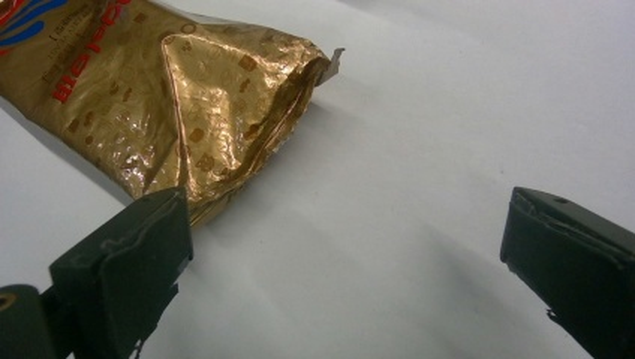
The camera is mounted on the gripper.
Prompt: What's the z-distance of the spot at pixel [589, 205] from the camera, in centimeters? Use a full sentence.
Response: From the viewpoint of this photo, the spot at pixel [589, 205] is 12.3 centimeters away.

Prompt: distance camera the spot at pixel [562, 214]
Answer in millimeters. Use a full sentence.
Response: The spot at pixel [562, 214] is at a depth of 71 millimeters.

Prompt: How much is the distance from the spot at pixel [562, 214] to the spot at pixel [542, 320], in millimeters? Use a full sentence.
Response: Measured in 3D, the distance from the spot at pixel [562, 214] to the spot at pixel [542, 320] is 58 millimeters.

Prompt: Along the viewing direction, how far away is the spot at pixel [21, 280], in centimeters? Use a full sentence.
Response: The spot at pixel [21, 280] appears at a camera distance of 11.9 centimeters.

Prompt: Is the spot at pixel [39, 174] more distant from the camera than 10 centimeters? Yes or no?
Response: Yes.

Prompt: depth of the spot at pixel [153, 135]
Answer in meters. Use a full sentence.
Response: The spot at pixel [153, 135] lies at roughly 0.112 meters from the camera.

